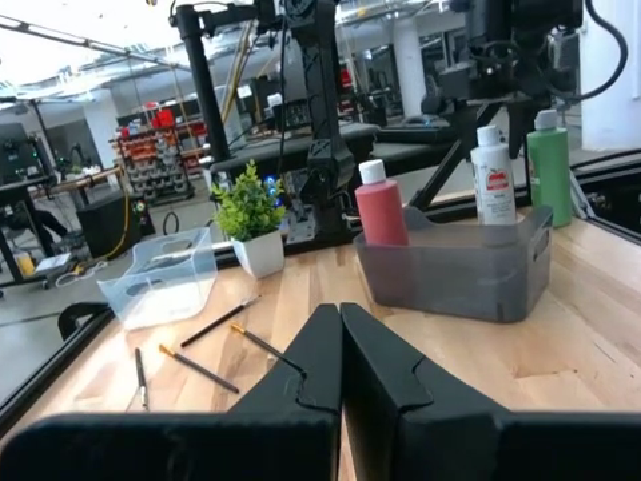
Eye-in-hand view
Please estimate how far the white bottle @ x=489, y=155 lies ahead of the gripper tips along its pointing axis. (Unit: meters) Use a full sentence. The remaining forward travel before the fingers are even with the white bottle @ x=489, y=155 is 0.384 m.
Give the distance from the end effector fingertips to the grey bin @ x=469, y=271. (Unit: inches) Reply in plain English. Straight-line range from the fingertips to the grey bin @ x=469, y=271: 14.4 in.
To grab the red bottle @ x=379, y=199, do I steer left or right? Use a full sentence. The side of the gripper that the red bottle @ x=379, y=199 is on is the right.
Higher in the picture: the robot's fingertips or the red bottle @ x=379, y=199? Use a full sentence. The red bottle @ x=379, y=199 is higher in the picture.
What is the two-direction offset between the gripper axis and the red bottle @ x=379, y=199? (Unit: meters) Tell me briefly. Go 0.082 m to the right and 0.066 m down.
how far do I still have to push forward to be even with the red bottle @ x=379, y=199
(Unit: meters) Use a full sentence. Moving straight along its axis, the tool tip reaches the level of the red bottle @ x=379, y=199 after 0.392 m.
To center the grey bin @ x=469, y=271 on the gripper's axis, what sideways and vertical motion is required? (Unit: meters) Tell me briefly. Shift 0.162 m to the right and 0.120 m down.
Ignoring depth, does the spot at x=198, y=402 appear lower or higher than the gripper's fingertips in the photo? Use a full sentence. In the photo, the spot at x=198, y=402 appears lower than the gripper's fingertips.
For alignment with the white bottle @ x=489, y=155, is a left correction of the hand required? No.
